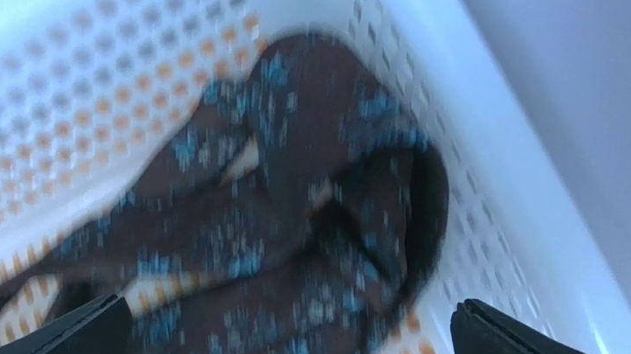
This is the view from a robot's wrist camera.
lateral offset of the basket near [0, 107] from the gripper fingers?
left 121 millimeters

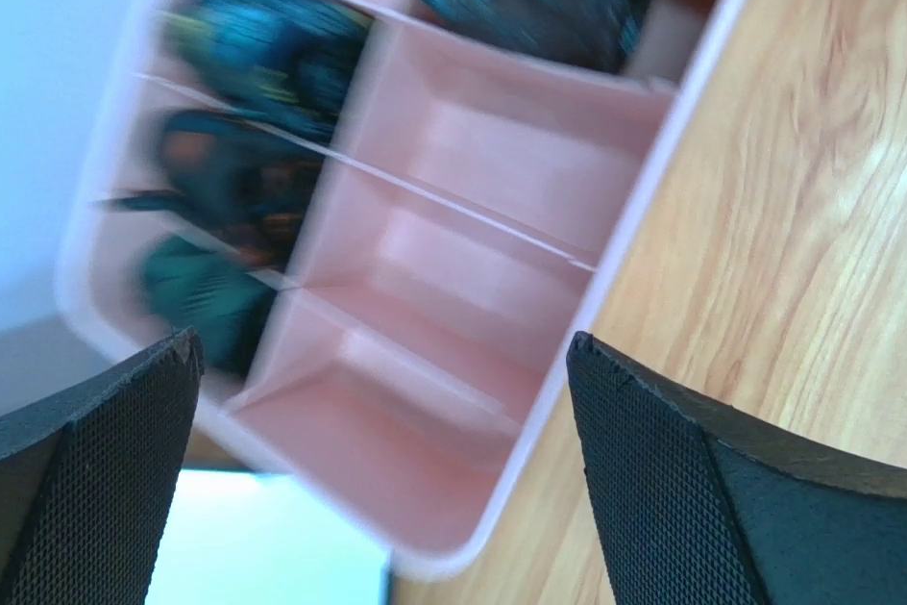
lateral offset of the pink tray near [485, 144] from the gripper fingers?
right 48 millimeters

